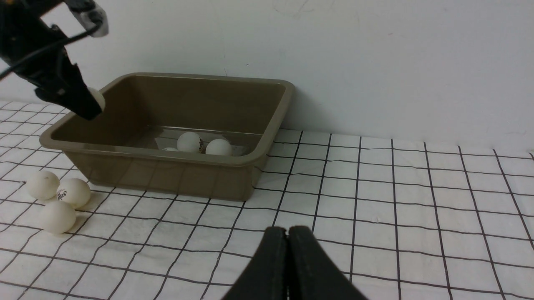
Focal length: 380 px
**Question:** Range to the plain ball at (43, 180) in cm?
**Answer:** Approx. 50.4 cm.

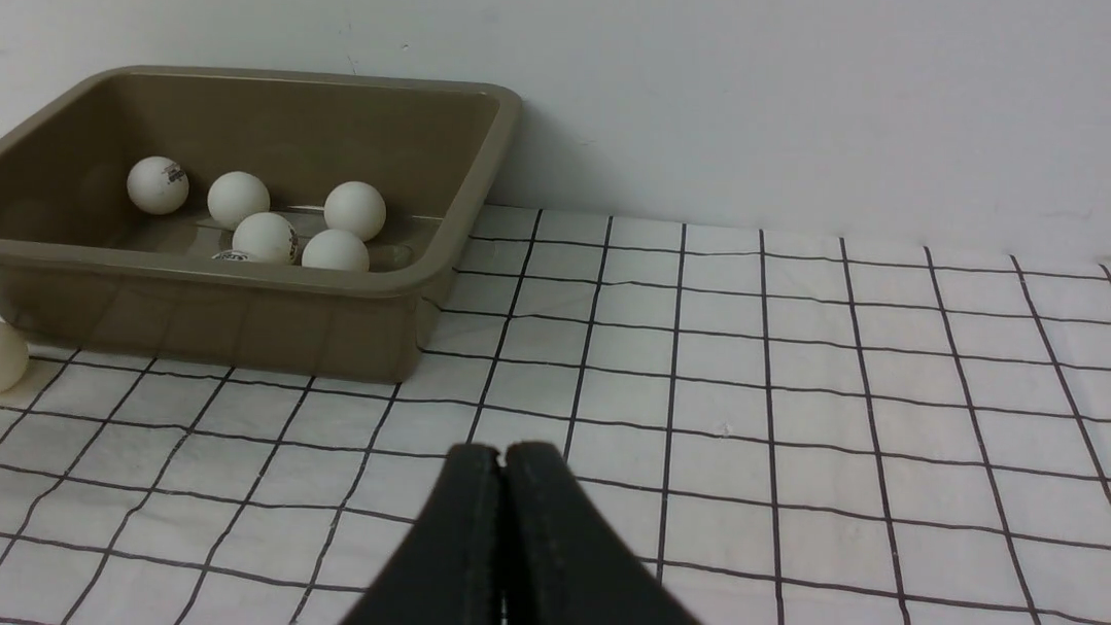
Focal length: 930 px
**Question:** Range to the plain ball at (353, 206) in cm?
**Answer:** Approx. 59.3 cm.

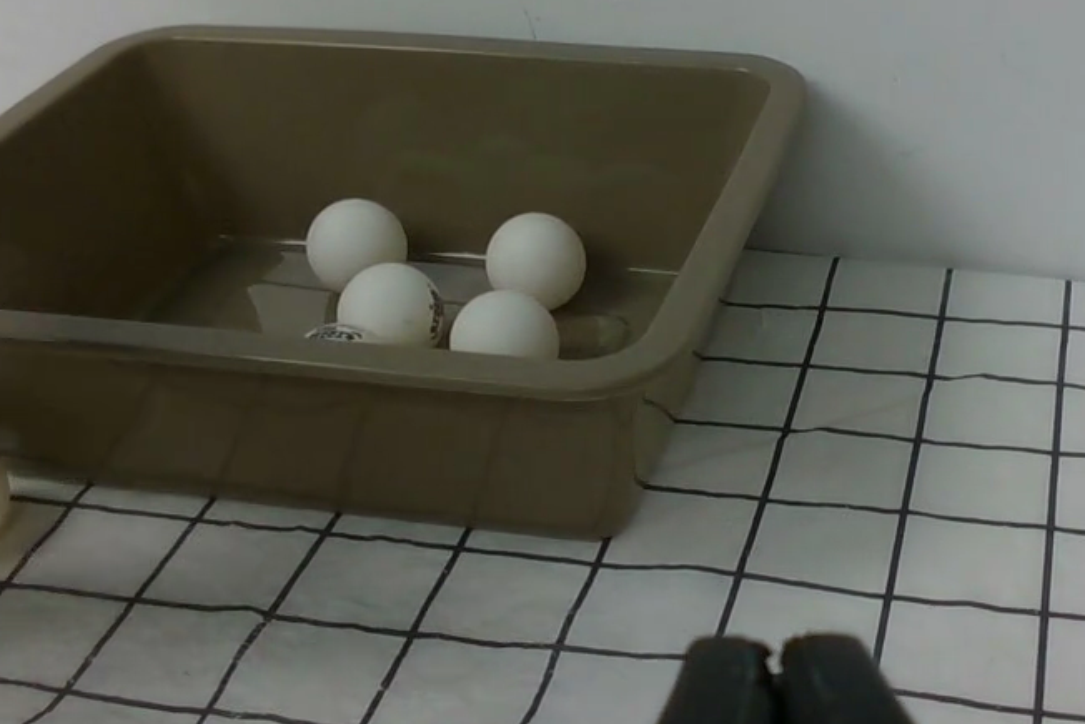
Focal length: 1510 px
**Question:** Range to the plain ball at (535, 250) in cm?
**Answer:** Approx. 59.3 cm.

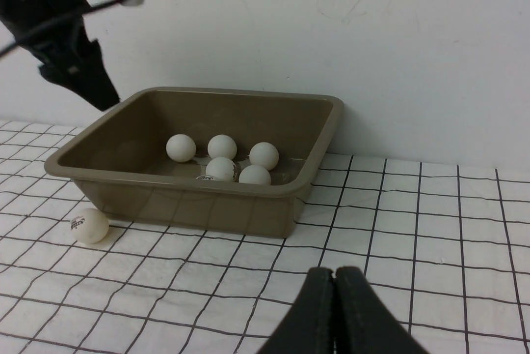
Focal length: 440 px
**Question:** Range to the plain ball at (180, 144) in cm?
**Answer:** Approx. 63.0 cm.

